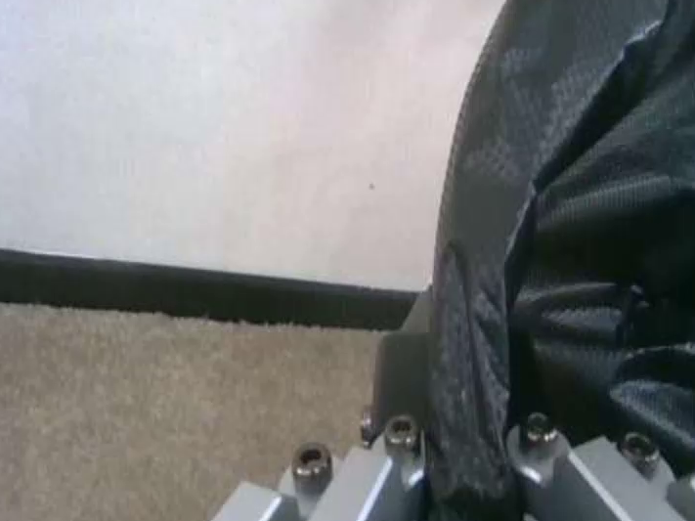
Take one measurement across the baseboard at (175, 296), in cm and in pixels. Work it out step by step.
Real size ≈ 5.1 cm
Edges: (174, 315), (179, 268)
Size in the image = √((179 − 174)² + (315 − 268)²) = 47 px
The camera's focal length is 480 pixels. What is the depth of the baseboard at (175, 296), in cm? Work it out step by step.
Distance from the camera = focal length × real size / size in the image = 480 × 5.1 / 47 = 52.1 cm
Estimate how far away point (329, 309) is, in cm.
60.7
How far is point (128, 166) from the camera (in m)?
0.45
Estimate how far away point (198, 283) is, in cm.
54.4
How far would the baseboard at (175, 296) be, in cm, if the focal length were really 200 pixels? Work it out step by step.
Distance from the camera = focal length × real size / size in the image = 200 × 5.1 / 47 = 21.7 cm
